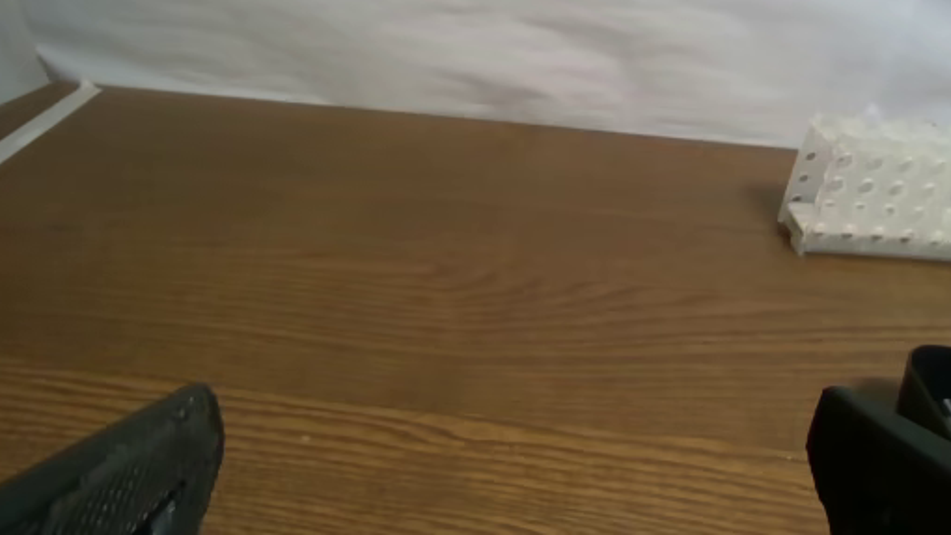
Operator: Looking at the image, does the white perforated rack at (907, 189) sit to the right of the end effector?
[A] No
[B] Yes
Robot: B
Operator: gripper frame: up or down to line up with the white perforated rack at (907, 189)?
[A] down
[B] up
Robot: A
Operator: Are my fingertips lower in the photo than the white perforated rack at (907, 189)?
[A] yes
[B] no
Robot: A
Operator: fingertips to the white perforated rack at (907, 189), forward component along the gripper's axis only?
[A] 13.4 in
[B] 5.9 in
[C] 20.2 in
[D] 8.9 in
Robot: A
